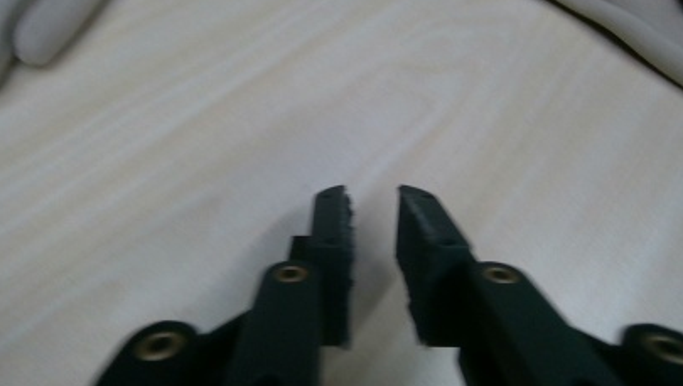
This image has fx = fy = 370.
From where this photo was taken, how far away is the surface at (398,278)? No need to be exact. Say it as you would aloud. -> Twelve centimetres.
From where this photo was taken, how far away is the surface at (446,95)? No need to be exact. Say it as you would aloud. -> Fifteen centimetres.
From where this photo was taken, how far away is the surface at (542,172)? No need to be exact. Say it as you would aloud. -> Fourteen centimetres.
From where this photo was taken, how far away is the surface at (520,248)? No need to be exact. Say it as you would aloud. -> Twelve centimetres.
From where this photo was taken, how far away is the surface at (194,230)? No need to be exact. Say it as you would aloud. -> Twelve centimetres.
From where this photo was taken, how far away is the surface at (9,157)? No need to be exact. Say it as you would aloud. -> Twelve centimetres.
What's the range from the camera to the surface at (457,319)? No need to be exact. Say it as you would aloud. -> Eight centimetres.
